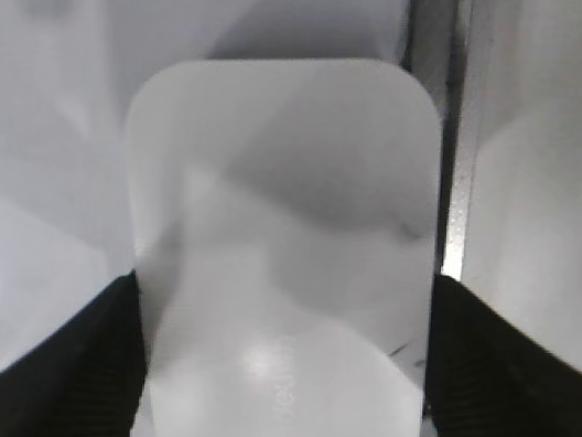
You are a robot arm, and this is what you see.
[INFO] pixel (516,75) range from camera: 5.1 in
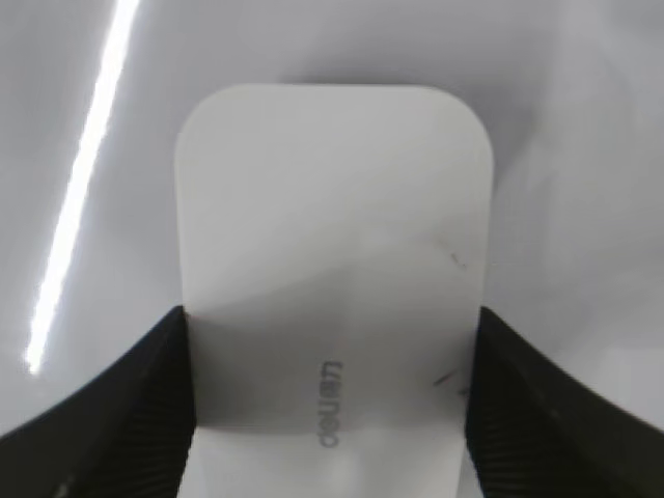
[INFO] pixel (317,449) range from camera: 4.4 in
